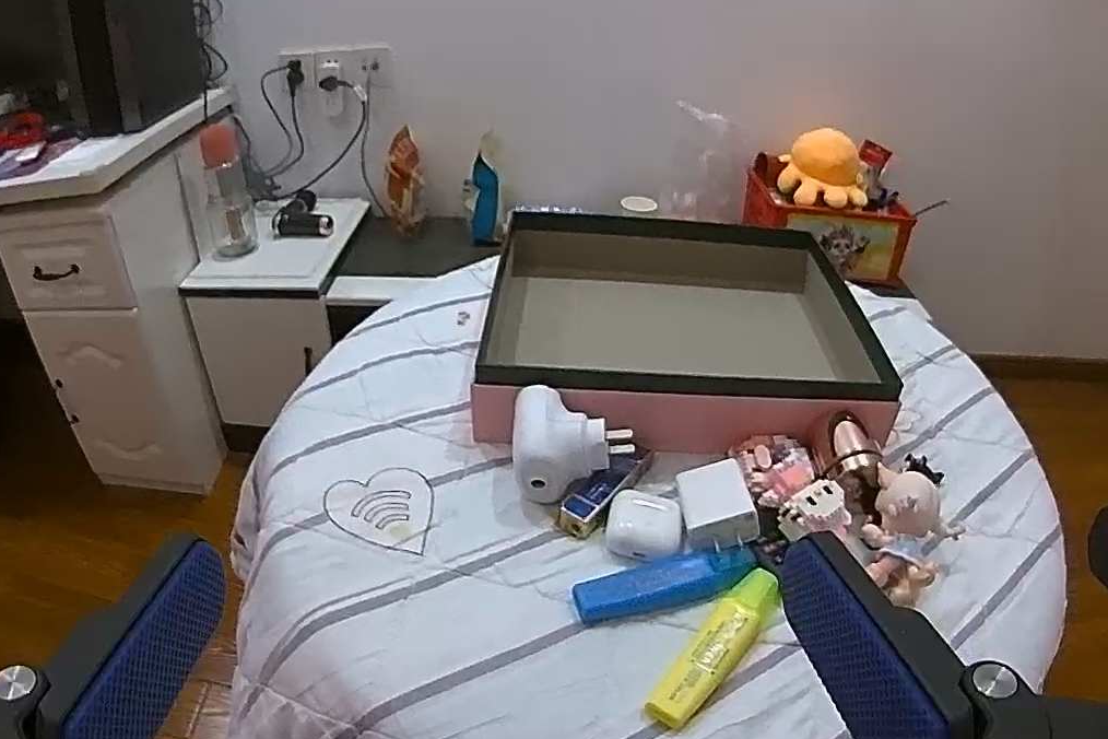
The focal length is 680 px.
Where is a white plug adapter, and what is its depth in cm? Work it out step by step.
Pixel: (549, 442)
Opposite edges: (560, 396), (560, 501)
Apparent span = 501 − 396 = 105 px
Real span ≈ 6.1 cm
Distance = focal length × real span ÷ apparent span = 680 × 6.1 ÷ 105 = 39.5 cm
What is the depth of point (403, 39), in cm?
128.7
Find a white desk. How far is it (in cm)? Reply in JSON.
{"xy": [1, 194], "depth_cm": 92.7}
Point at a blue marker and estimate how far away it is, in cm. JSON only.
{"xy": [655, 587], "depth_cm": 32.2}
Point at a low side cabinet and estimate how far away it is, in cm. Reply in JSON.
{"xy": [285, 258], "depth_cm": 125.8}
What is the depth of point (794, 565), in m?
0.104
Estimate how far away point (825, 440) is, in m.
0.386
